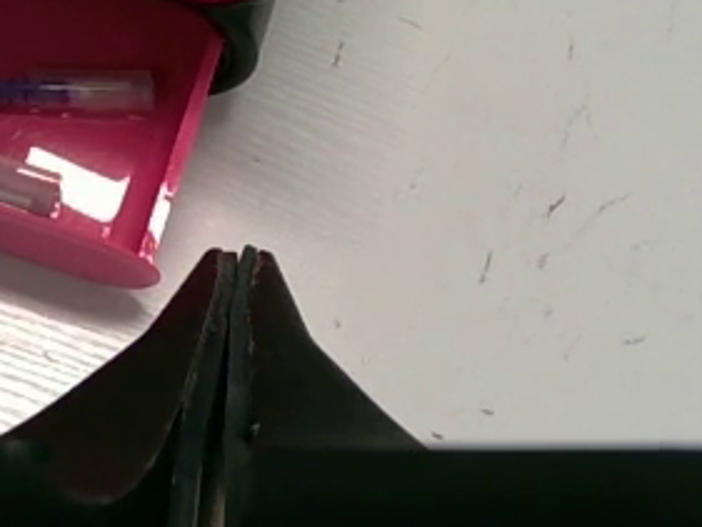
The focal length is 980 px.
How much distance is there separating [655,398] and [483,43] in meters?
0.16

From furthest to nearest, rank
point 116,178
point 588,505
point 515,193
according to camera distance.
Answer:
point 515,193
point 116,178
point 588,505

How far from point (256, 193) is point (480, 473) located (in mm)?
332

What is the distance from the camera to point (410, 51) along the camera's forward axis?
40.8 centimetres

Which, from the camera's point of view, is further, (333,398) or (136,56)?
(136,56)

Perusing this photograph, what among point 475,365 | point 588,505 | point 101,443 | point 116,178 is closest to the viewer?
point 588,505

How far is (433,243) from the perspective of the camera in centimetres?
37.9

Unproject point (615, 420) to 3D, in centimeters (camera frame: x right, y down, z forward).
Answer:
(9.7, 5.7, 37.6)

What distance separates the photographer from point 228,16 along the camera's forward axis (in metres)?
0.32

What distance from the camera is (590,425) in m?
0.37

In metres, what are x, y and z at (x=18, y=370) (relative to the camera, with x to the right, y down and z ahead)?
(-0.108, 0.035, 0.315)

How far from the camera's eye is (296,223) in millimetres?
364

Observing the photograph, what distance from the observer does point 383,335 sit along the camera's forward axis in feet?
1.18

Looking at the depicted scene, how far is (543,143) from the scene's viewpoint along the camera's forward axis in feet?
1.35

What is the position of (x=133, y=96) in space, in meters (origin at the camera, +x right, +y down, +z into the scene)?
(-0.077, -0.059, 0.340)

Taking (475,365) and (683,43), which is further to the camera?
(683,43)

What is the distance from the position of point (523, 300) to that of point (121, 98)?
0.17 metres

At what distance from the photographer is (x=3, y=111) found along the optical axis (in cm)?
33.1

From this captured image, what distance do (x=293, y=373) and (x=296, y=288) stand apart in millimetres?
258

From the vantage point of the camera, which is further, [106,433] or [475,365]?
[475,365]

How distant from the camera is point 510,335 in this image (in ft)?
1.23

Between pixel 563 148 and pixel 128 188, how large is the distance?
184 mm
